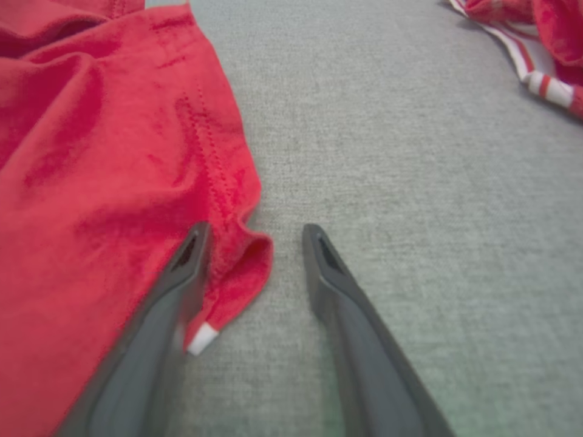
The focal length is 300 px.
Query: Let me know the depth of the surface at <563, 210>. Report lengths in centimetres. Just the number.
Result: 11.5
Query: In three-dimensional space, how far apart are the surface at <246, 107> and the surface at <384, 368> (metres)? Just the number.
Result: 0.123
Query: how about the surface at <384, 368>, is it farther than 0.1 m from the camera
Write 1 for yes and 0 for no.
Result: 0
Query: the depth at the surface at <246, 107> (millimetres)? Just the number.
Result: 143
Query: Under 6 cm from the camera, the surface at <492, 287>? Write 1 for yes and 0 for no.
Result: 0
